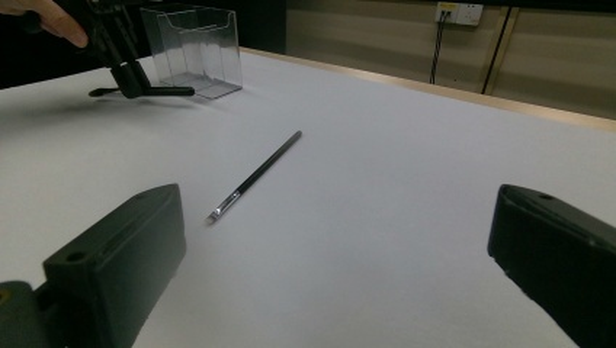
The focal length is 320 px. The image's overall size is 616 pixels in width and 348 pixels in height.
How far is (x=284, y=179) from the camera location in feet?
0.891

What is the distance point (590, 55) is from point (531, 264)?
1503 millimetres

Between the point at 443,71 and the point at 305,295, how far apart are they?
4.845ft

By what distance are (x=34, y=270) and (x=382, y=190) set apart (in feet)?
0.800

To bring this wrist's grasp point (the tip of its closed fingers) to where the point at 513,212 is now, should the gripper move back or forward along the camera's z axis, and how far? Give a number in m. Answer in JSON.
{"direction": "back", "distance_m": 0.031}

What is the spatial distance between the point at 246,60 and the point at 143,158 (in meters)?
0.329

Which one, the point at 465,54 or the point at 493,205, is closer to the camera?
the point at 493,205

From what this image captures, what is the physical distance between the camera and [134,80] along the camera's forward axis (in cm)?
38.3

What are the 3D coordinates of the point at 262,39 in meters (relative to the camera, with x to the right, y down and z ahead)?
(-0.189, -0.560, 1.321)

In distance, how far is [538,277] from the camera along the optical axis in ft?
0.252

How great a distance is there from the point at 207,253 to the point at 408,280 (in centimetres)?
12.8

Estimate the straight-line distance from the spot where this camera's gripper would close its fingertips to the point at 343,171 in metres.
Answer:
0.170

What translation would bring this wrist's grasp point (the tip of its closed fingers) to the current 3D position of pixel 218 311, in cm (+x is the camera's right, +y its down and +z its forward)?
(-5.7, 6.9, 5.9)

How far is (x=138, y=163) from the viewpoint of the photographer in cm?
29.4

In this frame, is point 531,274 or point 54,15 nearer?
point 531,274

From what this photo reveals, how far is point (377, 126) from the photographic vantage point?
35.0 cm

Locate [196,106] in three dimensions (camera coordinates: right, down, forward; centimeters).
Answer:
(-14.0, -8.5, 40.0)

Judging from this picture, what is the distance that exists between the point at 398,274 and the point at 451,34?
1.423 m

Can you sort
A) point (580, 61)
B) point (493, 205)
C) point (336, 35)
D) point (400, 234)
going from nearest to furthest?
1. point (400, 234)
2. point (493, 205)
3. point (580, 61)
4. point (336, 35)

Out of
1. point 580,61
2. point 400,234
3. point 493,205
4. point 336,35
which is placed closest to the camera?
point 400,234

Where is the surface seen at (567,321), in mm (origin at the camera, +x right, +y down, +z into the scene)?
(59, 34, 71)

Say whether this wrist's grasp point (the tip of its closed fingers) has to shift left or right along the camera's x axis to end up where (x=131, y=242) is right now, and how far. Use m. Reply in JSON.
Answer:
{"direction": "left", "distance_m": 0.044}

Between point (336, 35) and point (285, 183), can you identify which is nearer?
point (285, 183)

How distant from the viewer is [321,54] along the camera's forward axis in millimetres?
1687

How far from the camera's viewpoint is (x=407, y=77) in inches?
59.46

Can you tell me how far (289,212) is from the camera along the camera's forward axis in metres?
0.237

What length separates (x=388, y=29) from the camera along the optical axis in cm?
145.0
